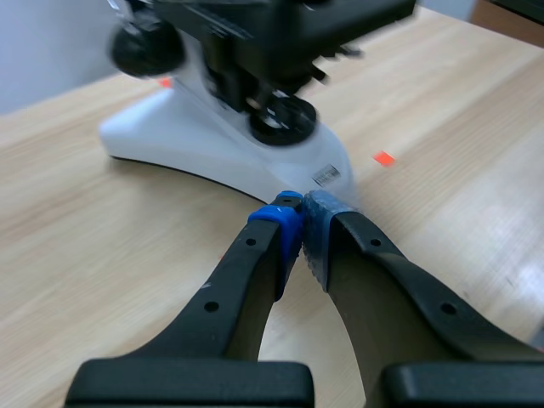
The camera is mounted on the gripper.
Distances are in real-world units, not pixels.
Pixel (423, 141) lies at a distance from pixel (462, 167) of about 56 millimetres.
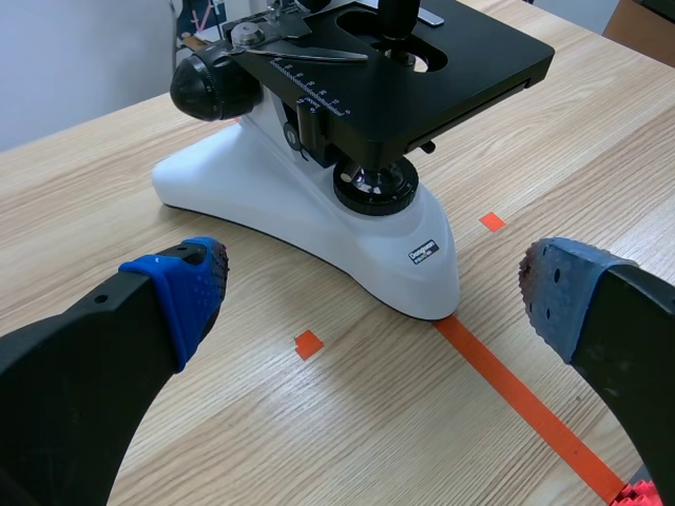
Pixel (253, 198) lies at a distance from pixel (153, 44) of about 1284 millimetres.
